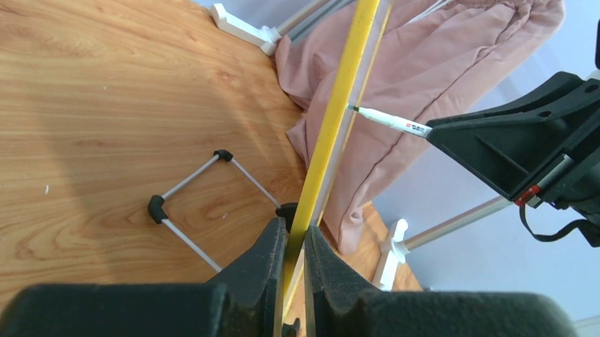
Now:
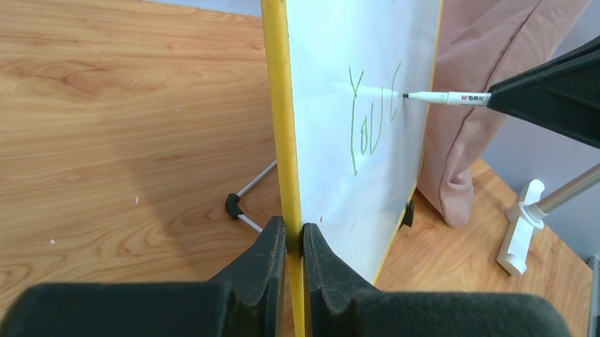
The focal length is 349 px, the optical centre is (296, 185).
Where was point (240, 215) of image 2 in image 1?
[164, 220]
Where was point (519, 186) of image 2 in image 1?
[390, 223]
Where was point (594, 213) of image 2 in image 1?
[437, 254]
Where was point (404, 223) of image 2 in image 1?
hidden
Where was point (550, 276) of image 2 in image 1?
hidden
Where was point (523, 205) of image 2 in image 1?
[393, 241]
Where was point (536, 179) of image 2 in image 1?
[402, 219]
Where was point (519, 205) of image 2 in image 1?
[390, 240]
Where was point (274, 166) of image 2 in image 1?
[200, 172]
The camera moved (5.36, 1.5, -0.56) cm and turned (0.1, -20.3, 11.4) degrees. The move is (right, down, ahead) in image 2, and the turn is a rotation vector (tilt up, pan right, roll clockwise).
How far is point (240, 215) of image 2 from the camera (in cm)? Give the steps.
In image 1: (164, 220)
Lens distortion: small
Corrected for the turn = (164, 220) rotated by (-0.1, 20.3, -11.4) degrees = (301, 230)
Disparity in x = 301 − 240 = 61 px
Pixels from centre = 301 − 296 = 5 px
Depth = (focal length × move right − pixels from centre × move ahead) / disparity = (349 × 5.36 − 5 × (-0.56)) / 61 = (1870.64 − (-2.8)) / 61 = 1873.44 / 61 = 30.7 cm
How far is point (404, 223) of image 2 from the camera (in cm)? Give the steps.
In image 1: hidden, so can't triangulate
Estimated depth ≈ 42.5 cm
